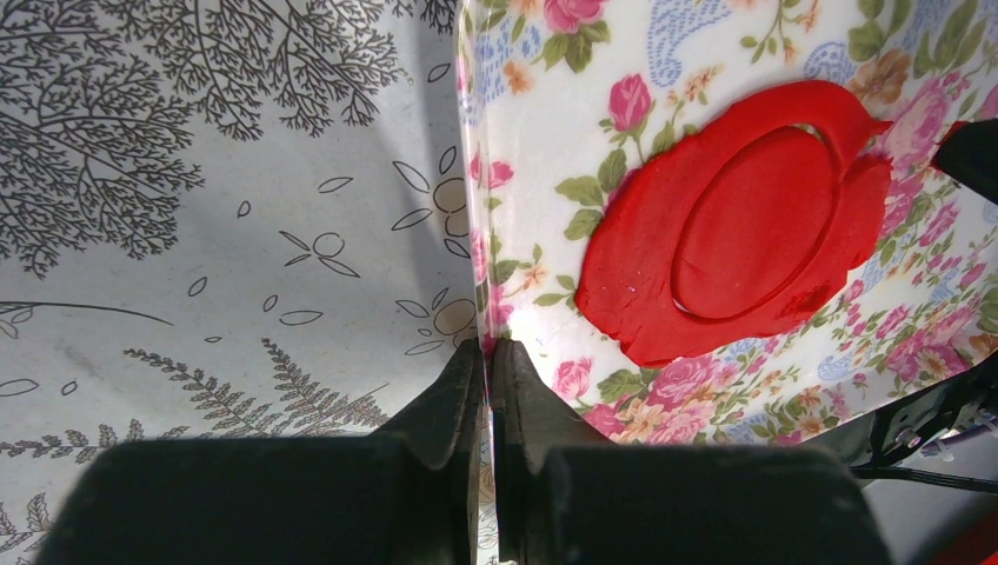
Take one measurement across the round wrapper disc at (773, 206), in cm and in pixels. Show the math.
True size ~ 6.4 cm
Edges: (678, 302), (827, 153)
Size in pixels = sqrt((827 - 678)**2 + (302 - 153)**2) = 211 px
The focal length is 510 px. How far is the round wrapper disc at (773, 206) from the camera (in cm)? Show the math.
Depth = focal length * true size / size in pixels = 510 * 6.4 / 211 = 15.5 cm
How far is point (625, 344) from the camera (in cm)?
17.0
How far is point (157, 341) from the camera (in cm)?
11.5
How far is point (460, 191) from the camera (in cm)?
12.3
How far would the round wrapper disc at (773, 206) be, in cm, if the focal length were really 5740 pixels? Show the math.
Depth = focal length * true size / size in pixels = 5740 * 6.4 / 211 = 174.1 cm
